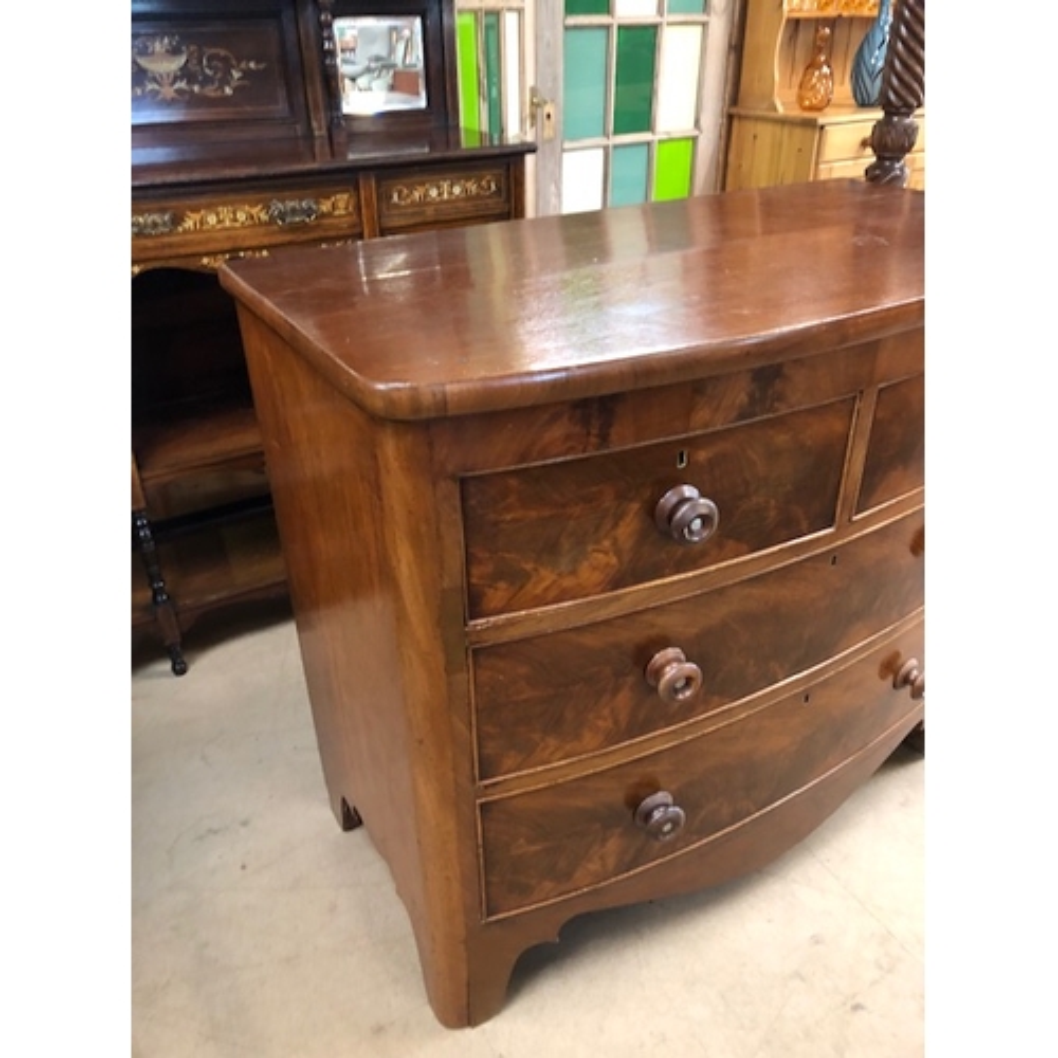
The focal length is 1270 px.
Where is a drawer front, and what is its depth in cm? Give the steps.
Location: (709, 640)
Endpoints: (477, 733), (921, 568)
Size in the image = √((921 - 477)² + (733 - 568)²) = 474 px
Actual size ≈ 59.3 cm
Depth = focal length × actual size / size in the image = 1270 × 59.3 / 474 = 158.9 cm
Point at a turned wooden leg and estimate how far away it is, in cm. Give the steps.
Location: (159, 591)
Endpoints: (136, 511), (180, 673)
Size in the image = √((180 - 136)² + (673 - 511)²) = 168 px
Actual size ≈ 32.3 cm
Depth = focal length × actual size / size in the image = 1270 × 32.3 / 168 = 244.2 cm
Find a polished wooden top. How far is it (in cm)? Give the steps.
Location: (595, 295)
Endpoints: (271, 326), (919, 263)
Size in the image = √((919 - 271)² + (326 - 263)²) = 651 px
Actual size ≈ 77.1 cm
Depth = focal length × actual size / size in the image = 1270 × 77.1 / 651 = 150.4 cm
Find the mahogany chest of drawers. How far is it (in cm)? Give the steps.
Location: (595, 544)
Endpoints: (449, 1020), (703, 202)
Size in the image = √((703 - 449)² + (1020 - 202)²) = 857 px
Actual size ≈ 104.5 cm
Depth = focal length × actual size / size in the image = 1270 × 104.5 / 857 = 154.9 cm
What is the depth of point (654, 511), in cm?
144.9
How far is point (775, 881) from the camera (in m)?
1.988
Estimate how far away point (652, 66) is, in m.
3.407
